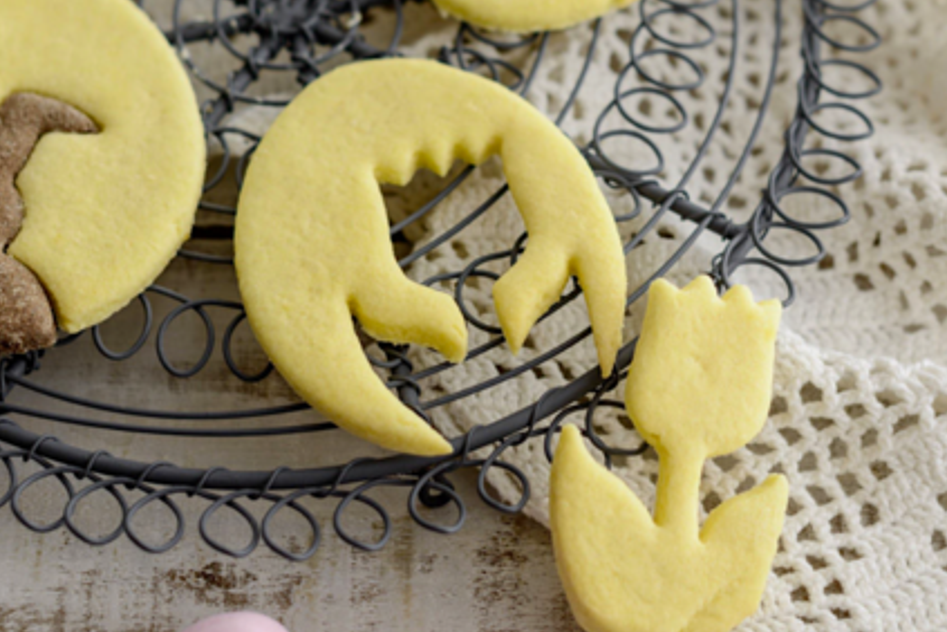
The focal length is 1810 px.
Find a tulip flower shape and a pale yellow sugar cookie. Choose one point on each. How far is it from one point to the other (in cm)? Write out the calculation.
Tulip flower shape: pixel (686, 429), depth: about 30.8 cm
Pale yellow sugar cookie: pixel (352, 245), depth: about 32.5 cm
Offset in the image plane: about 6.6 cm
Depth offset = 32.5 - 30.8 = 1.7 cm
Distance = sqrt(offset in the image plane^2 + depth offset^2) = sqrt(6.6^2 + 1.7^2) = 6.8 cm
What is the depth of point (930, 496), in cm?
32.1
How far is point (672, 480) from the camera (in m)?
0.307
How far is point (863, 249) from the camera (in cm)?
34.9
